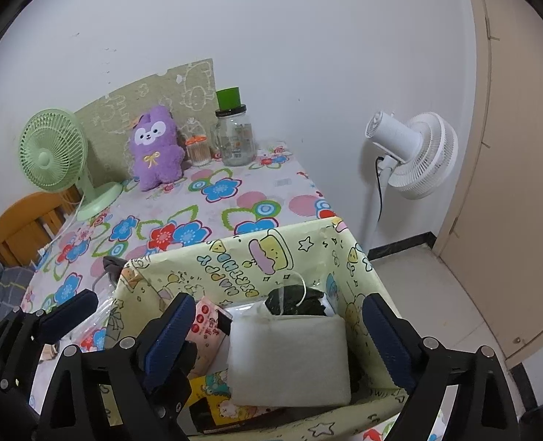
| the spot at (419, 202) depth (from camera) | 0.940 m |
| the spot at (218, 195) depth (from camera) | 0.435 m |
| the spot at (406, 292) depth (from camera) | 0.961 m |
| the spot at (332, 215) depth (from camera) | 0.347 m |
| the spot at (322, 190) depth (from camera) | 0.797 m |
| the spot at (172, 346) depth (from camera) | 0.076 m |
